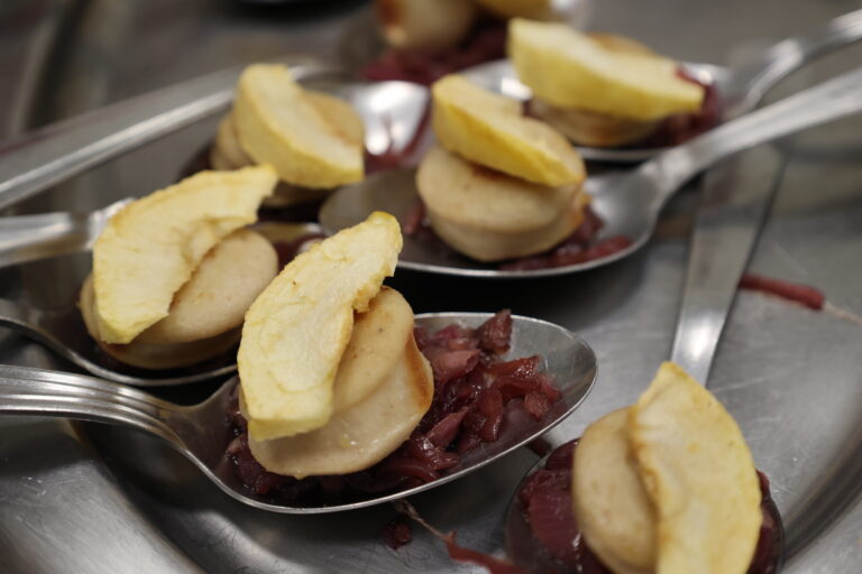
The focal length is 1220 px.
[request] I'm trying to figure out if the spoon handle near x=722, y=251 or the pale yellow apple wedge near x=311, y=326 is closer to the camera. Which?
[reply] pale yellow apple wedge
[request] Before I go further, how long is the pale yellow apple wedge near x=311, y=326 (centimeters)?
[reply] 4.0
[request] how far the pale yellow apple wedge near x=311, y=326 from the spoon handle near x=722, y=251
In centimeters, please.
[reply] 9.9
